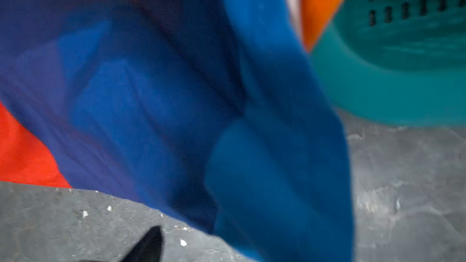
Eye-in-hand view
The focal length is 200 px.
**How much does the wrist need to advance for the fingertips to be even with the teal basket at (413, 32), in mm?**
74

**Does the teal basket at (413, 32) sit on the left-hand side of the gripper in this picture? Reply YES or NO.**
NO

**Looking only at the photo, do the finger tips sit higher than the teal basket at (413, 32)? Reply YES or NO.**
NO

